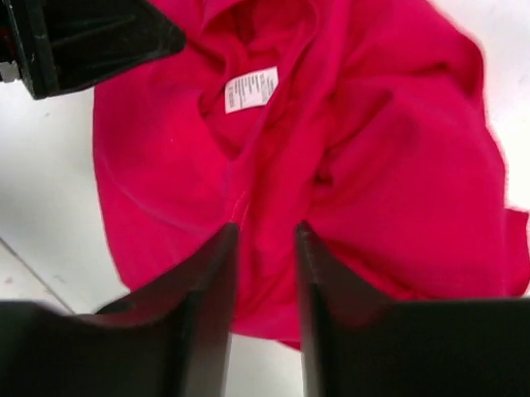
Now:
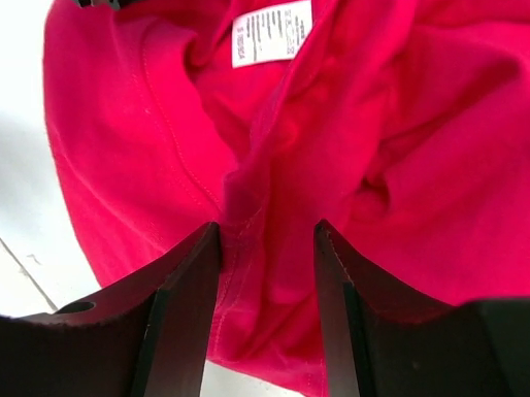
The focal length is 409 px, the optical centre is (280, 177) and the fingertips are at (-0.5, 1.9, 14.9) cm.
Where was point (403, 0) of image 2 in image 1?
[331, 65]
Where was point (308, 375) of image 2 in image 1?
[288, 319]
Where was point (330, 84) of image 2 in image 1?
[291, 116]
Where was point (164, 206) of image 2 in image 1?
[186, 199]
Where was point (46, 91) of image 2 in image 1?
[95, 132]
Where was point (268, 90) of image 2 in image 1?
[251, 124]
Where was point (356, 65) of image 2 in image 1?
[306, 101]
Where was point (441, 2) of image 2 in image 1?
[355, 65]
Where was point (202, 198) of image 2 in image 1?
[212, 193]
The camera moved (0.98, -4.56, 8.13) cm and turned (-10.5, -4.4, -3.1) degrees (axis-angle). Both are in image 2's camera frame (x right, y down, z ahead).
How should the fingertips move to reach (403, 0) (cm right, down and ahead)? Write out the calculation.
In image 1: (331, 65)
Lens distortion: small, but the point shifts too little to triangulate reliably
Depth ≈ 13.8 cm
Right of the camera = (x - centre x) * depth / focal length = (403 - 280) * 13.8 / 409 = 4.2 cm
Down from the camera = (y - centre y) * depth / focal length = (0 - 177) * 13.8 / 409 = -6.0 cm
Offset = (right, down, depth) - fingertips = (4.2, -6.0, 13.8) - (-0.5, 1.9, 14.9) = (4.7, -7.9, -1.1) cm
Between the fingers? no
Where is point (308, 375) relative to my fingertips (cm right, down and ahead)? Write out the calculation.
In image 1: (288, 319)
Lens distortion: small
Without the rotation = (288, 319) rotated by (10.5, 4.4, 3.1) degrees = (313, 241)
Disparity in y = 241 - 375 = -134 px
Pixels from centre = 241 - 177 = 64 px
Depth = (focal length * move down - pixels from centre * move ahead) / disparity = (409 * (-4.56) - 64 * 8.13) / (-134) = (-1865.04 - 520.32) / (-134) = -2385.36 / (-134) = 17.8 cm
Right of the camera = (x - centre x) * depth / focal length = (308 - 280) * 17.8 / 409 = 1.2 cm
Down from the camera = (y - centre y) * depth / focal length = (375 - 177) * 17.8 / 409 = 8.6 cm
Offset = (right, down, depth) - fingertips = (1.2, 8.6, 17.8) - (-0.5, 1.9, 14.9) = (1.7, 6.7, 2.9) cm
Between the fingers? no
